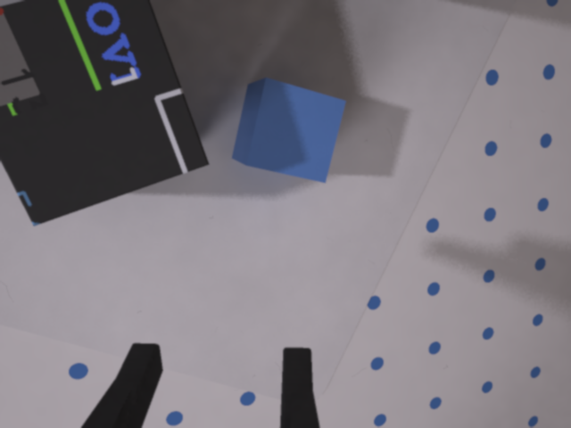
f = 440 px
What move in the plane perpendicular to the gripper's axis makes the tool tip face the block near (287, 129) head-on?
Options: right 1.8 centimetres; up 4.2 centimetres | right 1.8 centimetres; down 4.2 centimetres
right 1.8 centimetres; up 4.2 centimetres
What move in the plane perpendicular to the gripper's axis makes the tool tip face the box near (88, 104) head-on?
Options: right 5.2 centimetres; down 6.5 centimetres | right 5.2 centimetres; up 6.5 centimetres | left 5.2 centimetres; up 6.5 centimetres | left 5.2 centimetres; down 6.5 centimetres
left 5.2 centimetres; up 6.5 centimetres
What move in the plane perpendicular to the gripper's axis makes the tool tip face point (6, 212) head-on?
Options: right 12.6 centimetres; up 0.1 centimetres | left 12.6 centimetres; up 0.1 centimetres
left 12.6 centimetres; up 0.1 centimetres
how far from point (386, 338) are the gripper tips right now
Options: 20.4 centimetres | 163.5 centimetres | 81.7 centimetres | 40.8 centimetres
20.4 centimetres
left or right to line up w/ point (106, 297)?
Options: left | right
left
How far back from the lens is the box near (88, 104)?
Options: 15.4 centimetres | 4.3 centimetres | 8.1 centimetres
15.4 centimetres
